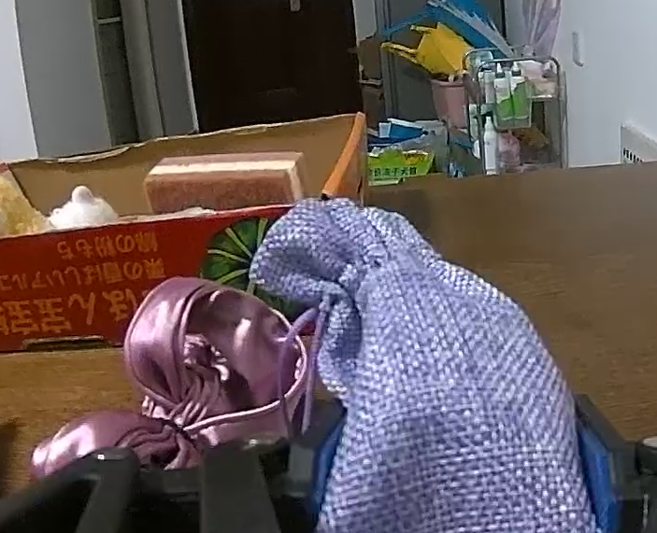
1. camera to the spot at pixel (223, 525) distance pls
7.7 centimeters from the camera.
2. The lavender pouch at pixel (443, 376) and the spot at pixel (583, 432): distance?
Around 2.6 centimeters.
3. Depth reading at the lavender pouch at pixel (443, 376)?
11.1 centimeters, roughly.
